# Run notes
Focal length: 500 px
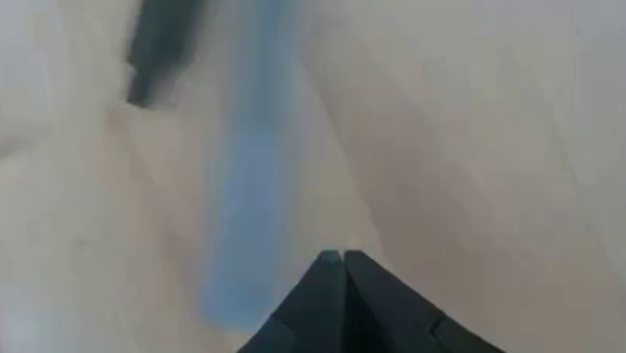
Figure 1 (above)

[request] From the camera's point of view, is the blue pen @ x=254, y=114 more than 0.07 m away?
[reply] yes
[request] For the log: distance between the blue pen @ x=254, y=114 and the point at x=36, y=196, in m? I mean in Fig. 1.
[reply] 0.062 m
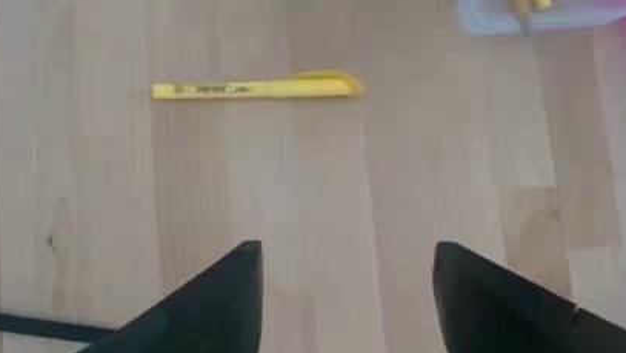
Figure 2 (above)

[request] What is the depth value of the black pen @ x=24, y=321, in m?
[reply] 0.282 m
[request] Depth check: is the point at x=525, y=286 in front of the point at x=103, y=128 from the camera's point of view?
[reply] yes
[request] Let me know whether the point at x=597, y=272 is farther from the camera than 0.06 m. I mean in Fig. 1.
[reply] yes
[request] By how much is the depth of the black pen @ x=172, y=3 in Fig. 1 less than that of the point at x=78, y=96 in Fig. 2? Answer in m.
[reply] 0.191 m
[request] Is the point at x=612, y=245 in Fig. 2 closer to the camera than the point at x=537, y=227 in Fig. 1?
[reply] no
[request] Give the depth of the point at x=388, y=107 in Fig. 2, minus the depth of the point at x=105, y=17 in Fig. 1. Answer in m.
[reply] 0.227 m
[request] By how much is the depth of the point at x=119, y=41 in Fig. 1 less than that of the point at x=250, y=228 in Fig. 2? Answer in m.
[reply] 0.196 m
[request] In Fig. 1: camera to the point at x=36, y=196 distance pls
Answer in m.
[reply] 0.128 m
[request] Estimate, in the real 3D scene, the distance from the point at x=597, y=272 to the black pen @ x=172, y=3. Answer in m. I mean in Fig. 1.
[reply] 0.119 m
